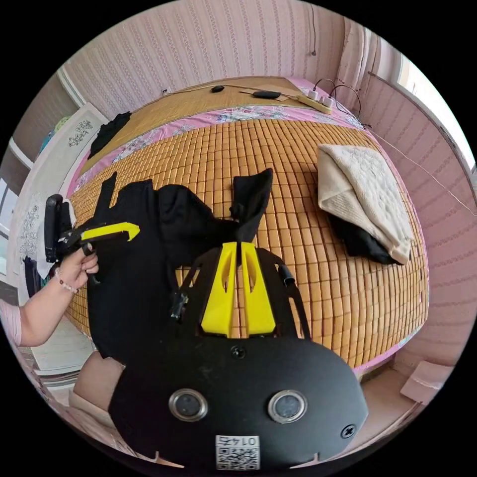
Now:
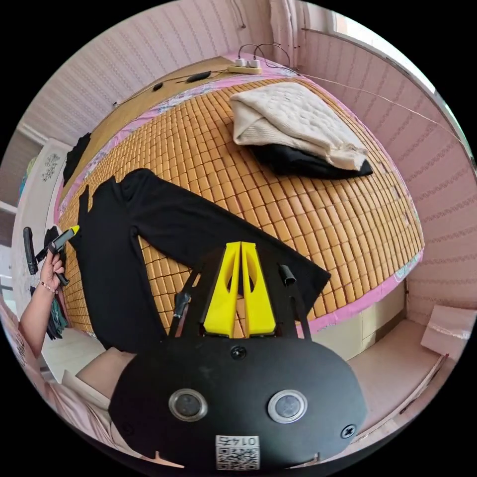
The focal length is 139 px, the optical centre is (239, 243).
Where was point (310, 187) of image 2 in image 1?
[367, 269]
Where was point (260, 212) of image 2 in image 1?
[326, 288]
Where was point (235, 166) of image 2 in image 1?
[310, 229]
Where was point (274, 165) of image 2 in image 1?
[348, 244]
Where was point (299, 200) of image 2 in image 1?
[357, 281]
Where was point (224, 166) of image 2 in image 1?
[299, 225]
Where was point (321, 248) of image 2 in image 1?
[360, 325]
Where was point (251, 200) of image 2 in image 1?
[320, 274]
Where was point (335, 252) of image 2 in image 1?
[368, 329]
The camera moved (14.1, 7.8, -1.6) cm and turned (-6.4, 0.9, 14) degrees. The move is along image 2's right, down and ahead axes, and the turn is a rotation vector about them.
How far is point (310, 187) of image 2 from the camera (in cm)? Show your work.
In image 1: (367, 269)
Lens distortion: too large to triangulate
Estimated depth ≈ 25.2 cm
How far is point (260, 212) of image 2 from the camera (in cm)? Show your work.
In image 1: (326, 288)
Lens distortion: too large to triangulate
Estimated depth ≈ 26.1 cm
